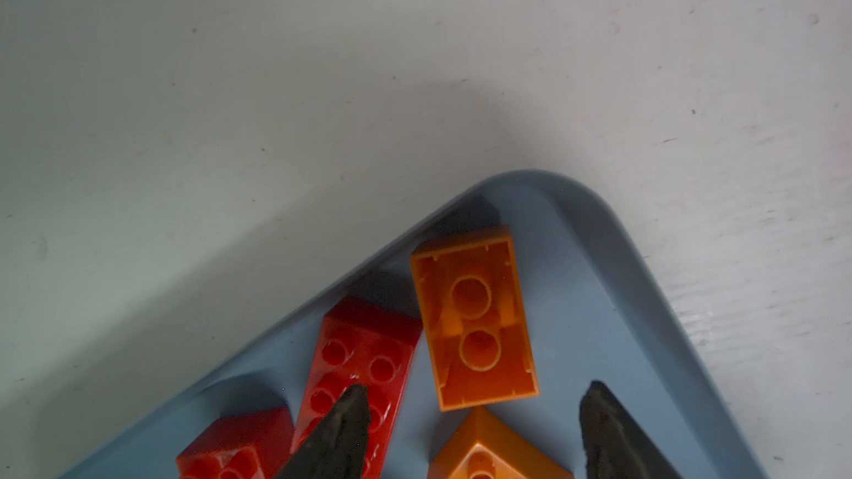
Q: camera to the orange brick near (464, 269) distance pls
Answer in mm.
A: The camera is 115mm from the orange brick near (464, 269).
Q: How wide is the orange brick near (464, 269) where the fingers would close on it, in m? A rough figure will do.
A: It measures about 0.03m.
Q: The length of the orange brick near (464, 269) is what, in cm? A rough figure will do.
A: 5cm.
